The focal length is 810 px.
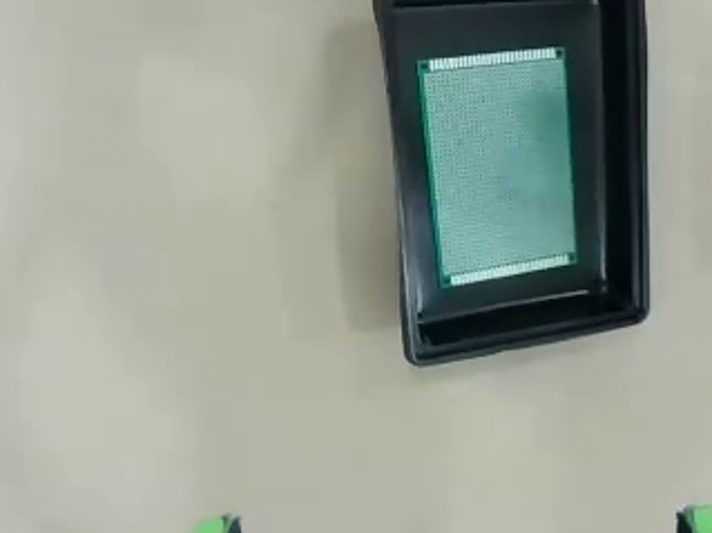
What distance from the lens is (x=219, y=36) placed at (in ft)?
1.219

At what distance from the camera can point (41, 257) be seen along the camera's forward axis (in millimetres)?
384

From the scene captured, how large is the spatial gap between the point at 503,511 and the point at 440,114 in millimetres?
245

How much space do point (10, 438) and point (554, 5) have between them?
370 millimetres

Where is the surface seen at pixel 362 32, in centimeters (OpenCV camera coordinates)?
(0.2, -11.5, 38.3)

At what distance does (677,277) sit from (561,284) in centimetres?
7.8

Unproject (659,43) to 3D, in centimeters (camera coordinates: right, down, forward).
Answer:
(16.5, -12.5, 41.1)

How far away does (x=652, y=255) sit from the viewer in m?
0.446

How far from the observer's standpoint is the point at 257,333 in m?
0.415

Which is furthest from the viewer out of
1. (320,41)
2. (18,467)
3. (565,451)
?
(565,451)

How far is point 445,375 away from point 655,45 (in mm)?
218

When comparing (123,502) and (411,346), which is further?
(123,502)

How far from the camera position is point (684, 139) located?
1.406 ft

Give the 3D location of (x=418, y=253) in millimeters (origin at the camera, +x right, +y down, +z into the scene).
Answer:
(32, -7, 417)

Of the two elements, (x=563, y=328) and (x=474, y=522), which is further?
(x=474, y=522)

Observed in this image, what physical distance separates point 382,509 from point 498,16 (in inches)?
11.17

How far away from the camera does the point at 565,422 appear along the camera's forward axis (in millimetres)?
465

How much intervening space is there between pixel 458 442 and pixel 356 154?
177 millimetres

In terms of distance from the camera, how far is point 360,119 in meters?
0.395

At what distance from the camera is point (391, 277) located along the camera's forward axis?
420 millimetres

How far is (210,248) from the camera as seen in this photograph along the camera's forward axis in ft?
1.309

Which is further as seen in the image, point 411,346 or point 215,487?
point 215,487

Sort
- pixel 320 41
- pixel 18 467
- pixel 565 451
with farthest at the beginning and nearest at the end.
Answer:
1. pixel 565 451
2. pixel 18 467
3. pixel 320 41
